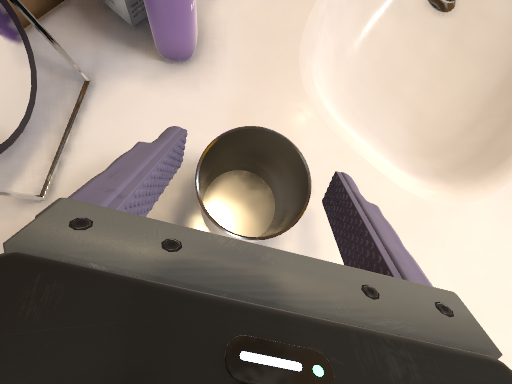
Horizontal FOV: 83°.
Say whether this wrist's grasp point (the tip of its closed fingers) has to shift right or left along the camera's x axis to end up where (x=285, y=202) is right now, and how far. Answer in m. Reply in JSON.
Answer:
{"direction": "right", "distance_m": 0.024}

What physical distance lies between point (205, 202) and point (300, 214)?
0.384 ft

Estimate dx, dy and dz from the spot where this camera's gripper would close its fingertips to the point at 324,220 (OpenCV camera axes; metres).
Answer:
(0.068, 0.045, 0.109)

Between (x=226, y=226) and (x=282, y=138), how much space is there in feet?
0.370

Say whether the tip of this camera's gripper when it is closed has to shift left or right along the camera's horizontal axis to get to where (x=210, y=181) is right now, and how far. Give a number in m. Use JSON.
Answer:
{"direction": "left", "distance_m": 0.044}

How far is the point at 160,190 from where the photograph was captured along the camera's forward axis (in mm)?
143

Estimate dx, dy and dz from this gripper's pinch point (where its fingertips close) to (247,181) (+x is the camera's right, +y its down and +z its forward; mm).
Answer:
(-10, 5, 101)

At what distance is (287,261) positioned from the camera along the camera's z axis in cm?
7.4

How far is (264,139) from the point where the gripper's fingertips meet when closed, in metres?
0.033

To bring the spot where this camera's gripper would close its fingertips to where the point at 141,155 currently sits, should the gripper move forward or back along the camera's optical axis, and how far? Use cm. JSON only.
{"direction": "back", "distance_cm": 5.9}

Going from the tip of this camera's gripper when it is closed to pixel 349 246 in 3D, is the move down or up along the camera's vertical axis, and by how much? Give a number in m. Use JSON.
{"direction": "down", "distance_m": 0.042}

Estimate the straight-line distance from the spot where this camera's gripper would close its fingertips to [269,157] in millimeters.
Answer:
53

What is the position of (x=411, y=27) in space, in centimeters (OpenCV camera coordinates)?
(27.0, -28.5, 50.3)

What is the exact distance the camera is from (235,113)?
30.3cm

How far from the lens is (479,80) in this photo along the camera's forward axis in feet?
1.605

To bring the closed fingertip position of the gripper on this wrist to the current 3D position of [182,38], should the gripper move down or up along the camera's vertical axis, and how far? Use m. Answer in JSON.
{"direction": "up", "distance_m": 0.127}

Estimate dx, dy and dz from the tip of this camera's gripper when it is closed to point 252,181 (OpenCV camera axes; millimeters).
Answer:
(-5, 5, 101)

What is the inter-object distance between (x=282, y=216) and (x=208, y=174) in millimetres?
71

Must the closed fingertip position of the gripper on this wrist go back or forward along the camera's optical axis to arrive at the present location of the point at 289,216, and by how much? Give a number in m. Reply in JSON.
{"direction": "forward", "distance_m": 0.029}

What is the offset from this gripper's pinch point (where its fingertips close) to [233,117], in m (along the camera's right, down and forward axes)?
(-0.025, -0.062, 0.117)
